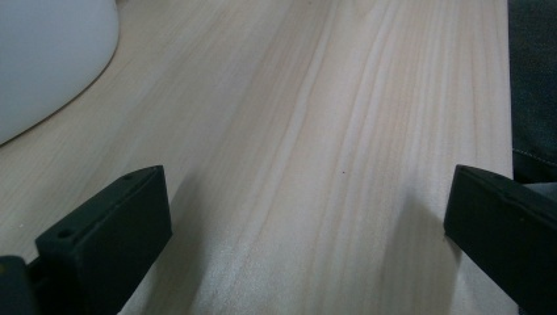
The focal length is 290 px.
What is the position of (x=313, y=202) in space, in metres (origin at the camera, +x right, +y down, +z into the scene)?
(0.013, 0.016, 0.100)

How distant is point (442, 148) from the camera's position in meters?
0.110

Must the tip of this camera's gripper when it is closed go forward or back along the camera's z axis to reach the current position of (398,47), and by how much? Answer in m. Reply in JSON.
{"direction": "forward", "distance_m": 0.022}

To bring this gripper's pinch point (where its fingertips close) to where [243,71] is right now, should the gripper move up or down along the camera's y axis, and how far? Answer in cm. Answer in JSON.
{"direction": "up", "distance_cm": 4.5}

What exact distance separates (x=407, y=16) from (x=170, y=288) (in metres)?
0.162

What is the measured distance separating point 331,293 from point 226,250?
0.116 feet

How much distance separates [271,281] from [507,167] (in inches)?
3.83

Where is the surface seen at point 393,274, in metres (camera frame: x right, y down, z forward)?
(0.037, 0.037, 0.089)

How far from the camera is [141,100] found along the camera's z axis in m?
0.120

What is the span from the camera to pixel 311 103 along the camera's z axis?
119mm

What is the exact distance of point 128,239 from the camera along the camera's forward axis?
65 millimetres

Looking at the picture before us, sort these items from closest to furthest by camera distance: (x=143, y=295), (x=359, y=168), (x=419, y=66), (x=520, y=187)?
1. (x=520, y=187)
2. (x=143, y=295)
3. (x=359, y=168)
4. (x=419, y=66)

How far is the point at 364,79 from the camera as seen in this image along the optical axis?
4.93 inches

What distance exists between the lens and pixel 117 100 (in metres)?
0.120

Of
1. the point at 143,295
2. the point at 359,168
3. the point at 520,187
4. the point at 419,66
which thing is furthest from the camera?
the point at 419,66

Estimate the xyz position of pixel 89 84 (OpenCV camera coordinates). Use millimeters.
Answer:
(-82, -32, 124)

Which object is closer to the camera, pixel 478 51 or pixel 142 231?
pixel 142 231

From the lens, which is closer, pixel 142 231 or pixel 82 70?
pixel 142 231

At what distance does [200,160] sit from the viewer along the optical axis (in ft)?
0.351

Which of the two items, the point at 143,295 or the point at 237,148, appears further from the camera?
the point at 237,148

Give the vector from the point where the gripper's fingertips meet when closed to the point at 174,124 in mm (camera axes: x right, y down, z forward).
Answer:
(-52, -20, 2)

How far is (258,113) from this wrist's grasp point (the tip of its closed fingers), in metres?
0.031

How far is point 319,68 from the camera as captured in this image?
12.8 centimetres

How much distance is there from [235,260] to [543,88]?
288 millimetres

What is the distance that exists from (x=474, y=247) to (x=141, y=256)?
0.084m

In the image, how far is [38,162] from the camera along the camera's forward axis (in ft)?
0.348

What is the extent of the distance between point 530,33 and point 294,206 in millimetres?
285
